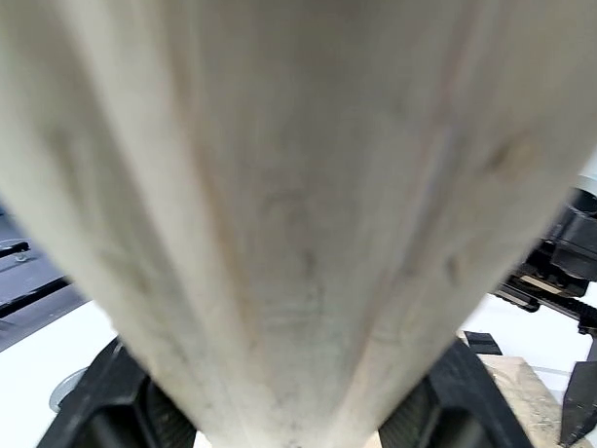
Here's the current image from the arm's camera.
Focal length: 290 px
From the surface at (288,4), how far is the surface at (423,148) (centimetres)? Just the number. 3.1
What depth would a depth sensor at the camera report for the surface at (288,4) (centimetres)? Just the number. 4.8
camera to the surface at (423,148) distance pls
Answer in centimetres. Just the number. 5.2
